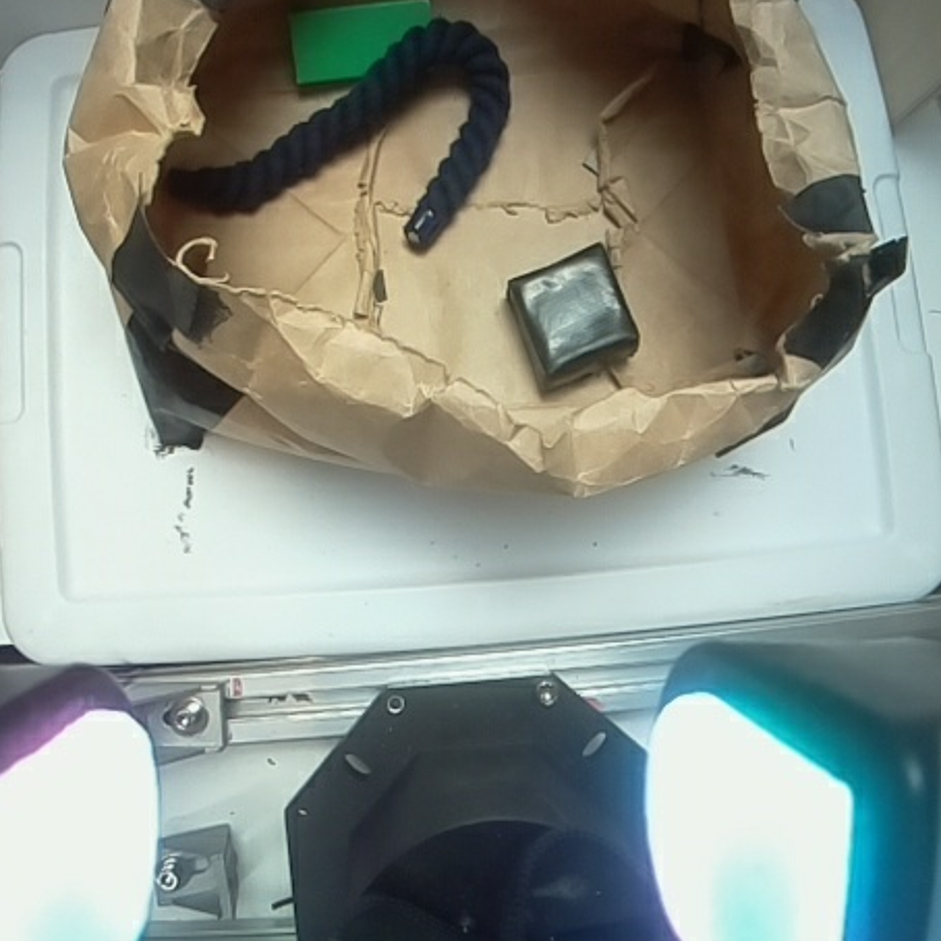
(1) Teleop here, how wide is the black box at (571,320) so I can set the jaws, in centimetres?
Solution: A grasp on the black box at (571,320) requires a jaw opening of about 4cm.
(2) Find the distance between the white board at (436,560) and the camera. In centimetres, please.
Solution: The camera sees the white board at (436,560) at a depth of 29cm.
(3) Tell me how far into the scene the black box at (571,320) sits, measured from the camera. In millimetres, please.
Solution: The depth of the black box at (571,320) is 274mm.
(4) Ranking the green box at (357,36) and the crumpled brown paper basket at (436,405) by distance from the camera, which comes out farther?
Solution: Out of the green box at (357,36) and the crumpled brown paper basket at (436,405), the one further from the camera is the green box.
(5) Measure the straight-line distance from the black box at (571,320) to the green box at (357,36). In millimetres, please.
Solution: A straight line from the black box at (571,320) to the green box at (357,36) would be 157mm long.
